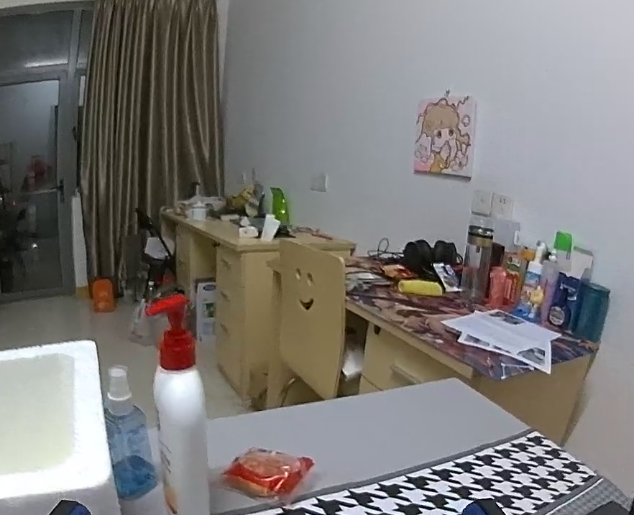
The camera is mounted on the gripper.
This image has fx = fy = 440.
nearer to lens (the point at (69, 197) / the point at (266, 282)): point at (266, 282)
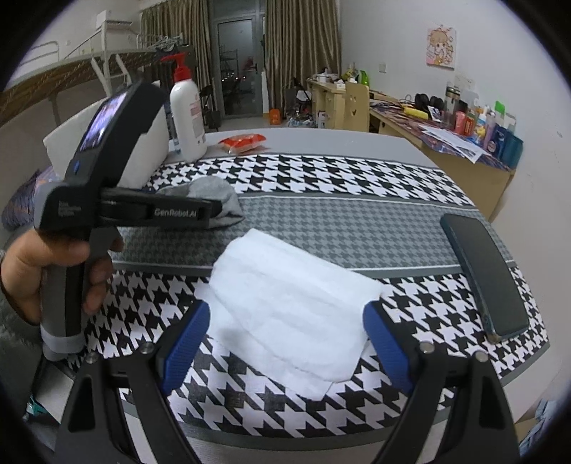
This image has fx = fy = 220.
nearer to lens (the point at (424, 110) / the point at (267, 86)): point at (424, 110)
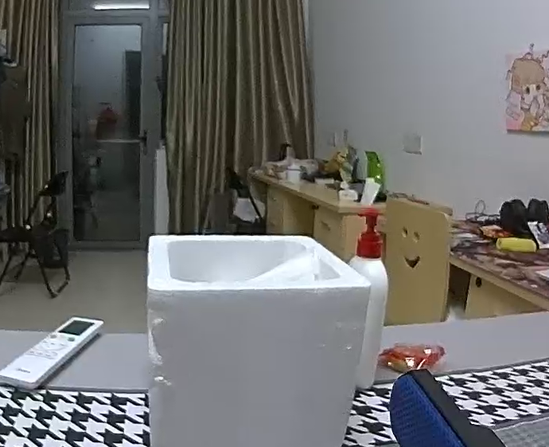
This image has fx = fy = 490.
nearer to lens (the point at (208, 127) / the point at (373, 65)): point at (373, 65)
